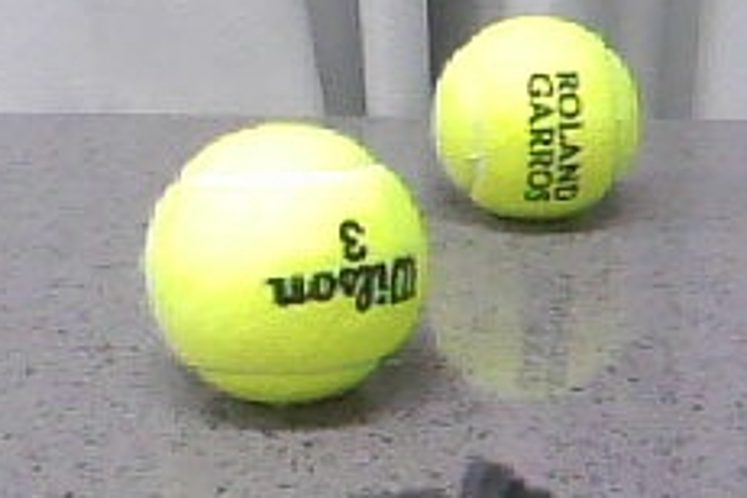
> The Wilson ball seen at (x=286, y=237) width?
6.5 centimeters wide.
